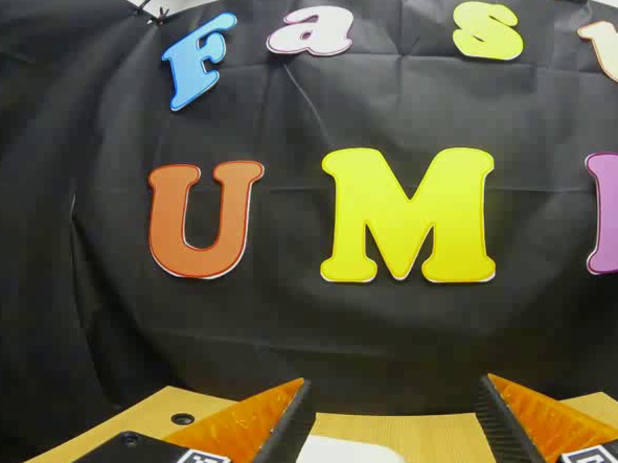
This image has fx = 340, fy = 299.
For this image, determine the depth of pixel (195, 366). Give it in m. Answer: 0.721m
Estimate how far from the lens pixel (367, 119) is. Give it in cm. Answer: 65.5cm
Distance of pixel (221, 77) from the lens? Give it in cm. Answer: 75.5cm
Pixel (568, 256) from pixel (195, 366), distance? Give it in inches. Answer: 35.3in
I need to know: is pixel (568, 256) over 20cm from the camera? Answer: yep
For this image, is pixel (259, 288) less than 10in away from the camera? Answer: nope
